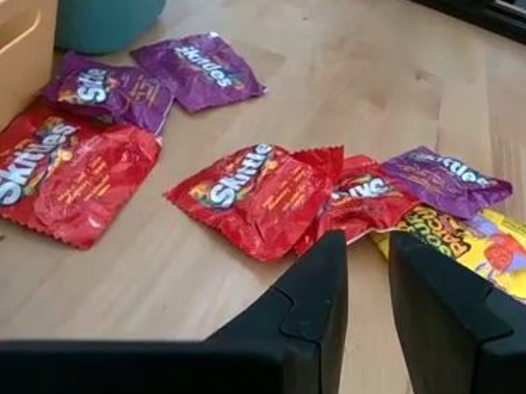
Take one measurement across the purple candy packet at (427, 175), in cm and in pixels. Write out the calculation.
Real span ≈ 7.2 cm
Edges: (390, 159), (491, 204)
Span in pixels = sqrt((491 - 390)^2 + (204 - 159)^2) = 111 px
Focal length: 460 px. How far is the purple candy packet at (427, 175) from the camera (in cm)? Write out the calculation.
Distance from the camera = focal length * real span / span in pixels = 460 * 7.2 / 111 = 29.8 cm
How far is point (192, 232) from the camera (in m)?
0.226
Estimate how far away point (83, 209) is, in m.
0.211
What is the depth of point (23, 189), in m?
0.205
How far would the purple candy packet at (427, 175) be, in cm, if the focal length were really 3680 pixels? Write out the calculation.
Distance from the camera = focal length * real span / span in pixels = 3680 * 7.2 / 111 = 238.7 cm
